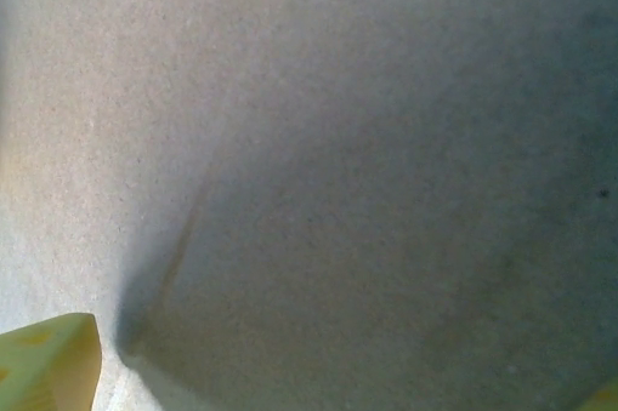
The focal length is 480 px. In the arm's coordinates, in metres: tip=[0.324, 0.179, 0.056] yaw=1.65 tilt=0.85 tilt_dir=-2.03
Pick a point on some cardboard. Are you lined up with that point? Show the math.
Cardboard: pixel (298, 113)
Going straight down, the gripper lands at: (249, 336)
Offset right in the picture: about 0.017 m
Offset up in the picture: about 0.043 m
Picture right, in the arm's axes = (cos(yaw), sin(yaw)) = (cos(1.65), sin(1.65)) = (-0.079, 0.997)
Picture up, in the arm's axes = (-sin(yaw), cos(yaw)) = (-0.997, -0.079)
Move = offset right * picture right + offset up * picture up = 0.017 * (-0.079, 0.997) + 0.043 * (-0.997, -0.079) = (-0.044, 0.014) m
Target = tip + move = (0.324, 0.179) + (-0.044, 0.014) = (0.280, 0.193) m
Length of the move = sqrt((-0.044)^2 + 0.014^2) = 0.046 m
Lined up (within 0.02 m)? 0.046 >= 0.02, so no
